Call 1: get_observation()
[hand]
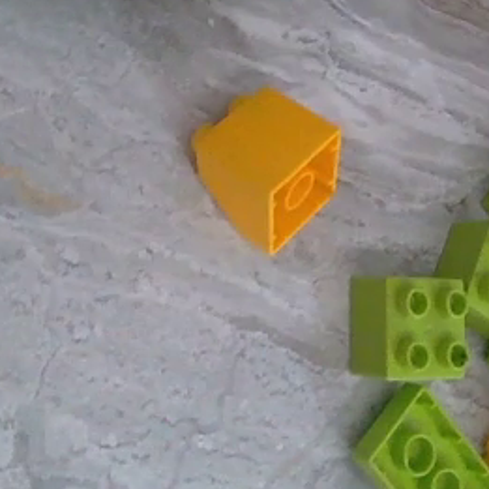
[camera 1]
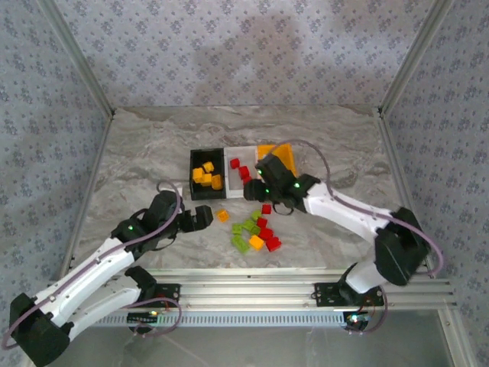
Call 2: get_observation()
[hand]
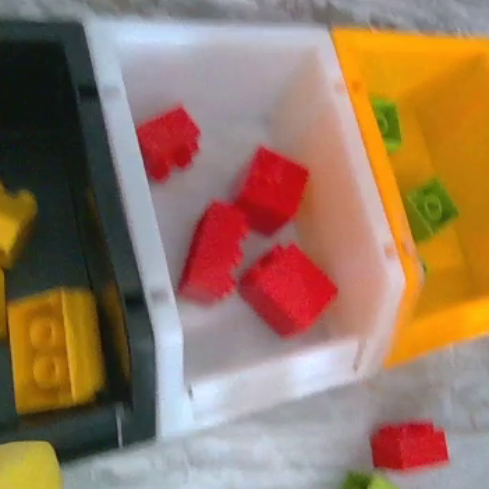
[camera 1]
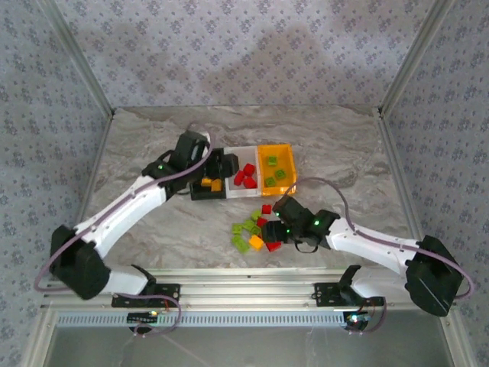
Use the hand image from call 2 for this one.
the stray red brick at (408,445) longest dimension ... 4 cm.
